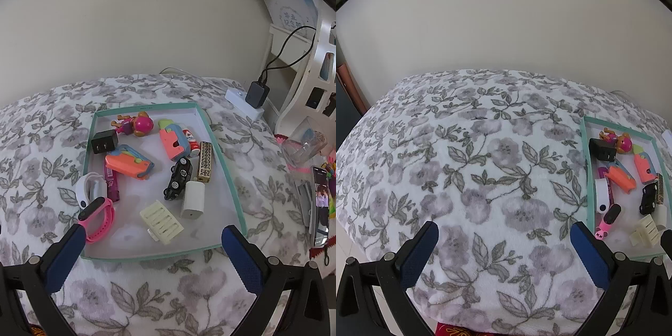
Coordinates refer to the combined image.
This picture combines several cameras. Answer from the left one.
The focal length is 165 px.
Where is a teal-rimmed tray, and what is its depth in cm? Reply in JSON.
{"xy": [226, 176], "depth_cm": 24.6}
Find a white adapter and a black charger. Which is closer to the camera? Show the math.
White adapter: at (193, 199), depth: about 20.6 cm
Black charger: at (253, 95), depth: about 31.7 cm
Compare the depths: 20.6 < 31.7
Answer: white adapter
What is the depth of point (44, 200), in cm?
25.6
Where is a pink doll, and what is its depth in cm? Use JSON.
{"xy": [141, 125], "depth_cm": 29.6}
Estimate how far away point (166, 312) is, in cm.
16.4
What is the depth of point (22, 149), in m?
0.325
